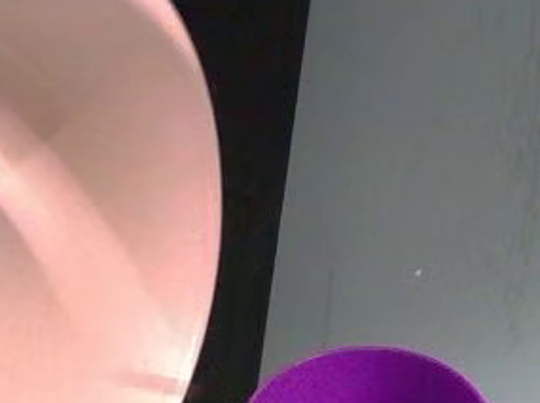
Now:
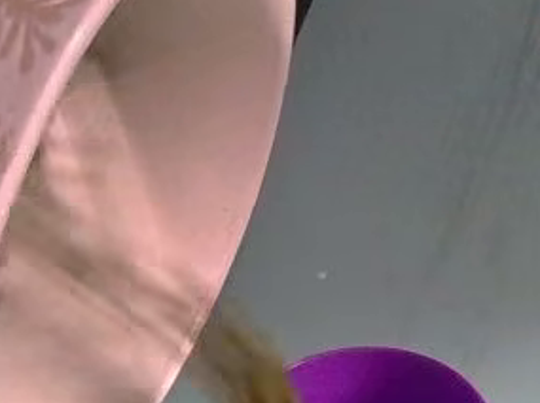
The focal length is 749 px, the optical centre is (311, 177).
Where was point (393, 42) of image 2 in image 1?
[423, 26]
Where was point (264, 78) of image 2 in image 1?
[182, 95]
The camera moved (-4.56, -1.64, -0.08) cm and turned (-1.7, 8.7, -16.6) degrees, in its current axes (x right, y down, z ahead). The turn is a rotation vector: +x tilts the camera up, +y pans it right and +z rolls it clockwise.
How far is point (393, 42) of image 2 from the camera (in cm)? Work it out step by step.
Match in image 1: (423, 26)
Lens distortion: small
Corrected for the turn = (423, 26) rotated by (1.7, -8.7, 16.6) degrees = (351, 27)
Disparity in x = 351 - 393 = -42 px
Pixels from centre = 351 - 311 = 40 px
Depth = (focal length * move right - pixels from centre * move ahead) / disparity = (749 * (-4.56) - 40 * (-0.08)) / (-42) = (-3415.44 - (-3.2)) / (-42) = -3412.24 / (-42) = 81.2 cm
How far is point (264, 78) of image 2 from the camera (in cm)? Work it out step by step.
Match in image 1: (182, 95)
Lens distortion: small
Corrected for the turn = (182, 95) rotated by (1.7, -8.7, 16.6) degrees = (95, 18)
Disparity in x = 95 - 264 = -169 px
Pixels from centre = 95 - 311 = -216 px
Depth = (focal length * move right - pixels from centre * move ahead) / disparity = (749 * (-4.56) - (-216) * (-0.08)) / (-169) = (-3415.44 - 17.28) / (-169) = -3432.72 / (-169) = 20.3 cm
